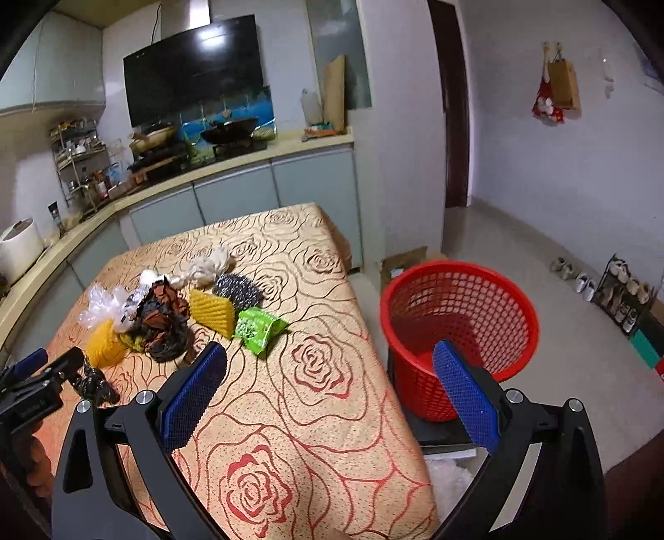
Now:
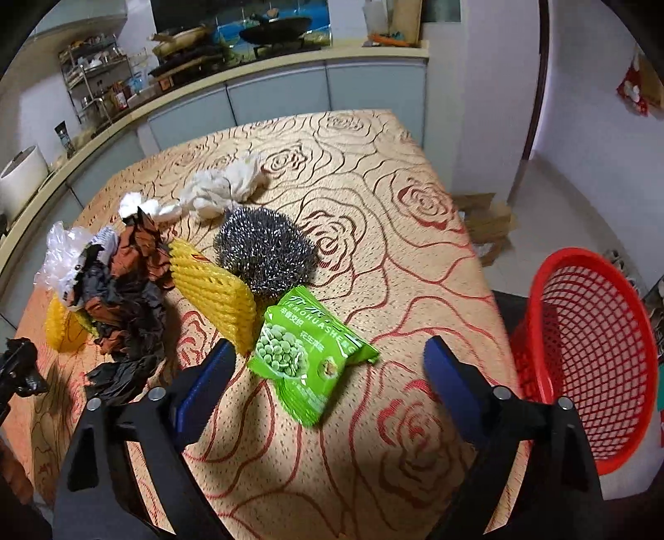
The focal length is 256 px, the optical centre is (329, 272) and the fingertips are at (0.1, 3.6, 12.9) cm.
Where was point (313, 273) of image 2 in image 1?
[261, 303]
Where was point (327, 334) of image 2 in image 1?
[264, 316]
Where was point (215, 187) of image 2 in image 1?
[206, 265]
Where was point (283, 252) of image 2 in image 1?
[245, 291]
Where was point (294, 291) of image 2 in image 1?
[251, 307]
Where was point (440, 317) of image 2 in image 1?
[323, 311]
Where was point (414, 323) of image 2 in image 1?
[309, 315]
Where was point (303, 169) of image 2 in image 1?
[255, 253]
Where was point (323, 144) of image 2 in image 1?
[267, 236]
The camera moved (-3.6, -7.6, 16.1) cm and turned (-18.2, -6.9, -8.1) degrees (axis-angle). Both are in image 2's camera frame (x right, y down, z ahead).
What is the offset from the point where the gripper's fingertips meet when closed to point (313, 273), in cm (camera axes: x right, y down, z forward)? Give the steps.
Same point in image 1: (261, 303)
Lens distortion: small
Without the rotation = (261, 303) rotated by (18.2, 6.9, 8.1) degrees = (295, 214)
Disparity in y = 214 - 273 = -59 px
Pixels from centre = 214 - 272 = -58 px
Depth = (focal length * move down - pixels from centre * move ahead) / disparity = (256 * (-7.6) - (-58) * 16.1) / (-59) = (-1945.6 - (-933.8)) / (-59) = -1011.8 / (-59) = 17.1 cm
Right of the camera = (x - centre x) * depth / focal length = (313 - 329) * 17.1 / 256 = -1.1 cm
Down from the camera = (y - centre y) * depth / focal length = (273 - 272) * 17.1 / 256 = 0.1 cm
From the fingertips = (right, down, depth) - fingertips = (-1.1, 0.1, 17.1) - (0.1, 3.6, 12.9) = (-1.2, -3.5, 4.2) cm
Is that point where the fingertips would close? no
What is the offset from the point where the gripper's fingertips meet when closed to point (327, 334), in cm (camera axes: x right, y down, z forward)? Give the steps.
Same point in image 1: (264, 316)
Lens distortion: small
Without the rotation = (264, 316) rotated by (18.2, 6.9, 8.1) degrees = (296, 227)
Disparity in y = 227 - 334 = -107 px
Pixels from centre = 227 - 272 = -45 px
Depth = (focal length * move down - pixels from centre * move ahead) / disparity = (256 * (-7.6) - (-45) * 16.1) / (-107) = (-1945.6 - (-724.5)) / (-107) = -1221.1 / (-107) = 11.4 cm
Right of the camera = (x - centre x) * depth / focal length = (327 - 329) * 11.4 / 256 = -0.1 cm
Down from the camera = (y - centre y) * depth / focal length = (334 - 272) * 11.4 / 256 = 2.8 cm
From the fingertips = (right, down, depth) - fingertips = (-0.1, 2.8, 11.4) - (0.1, 3.6, 12.9) = (-0.2, -0.8, -1.5) cm
Is that point where the fingertips would close? maybe
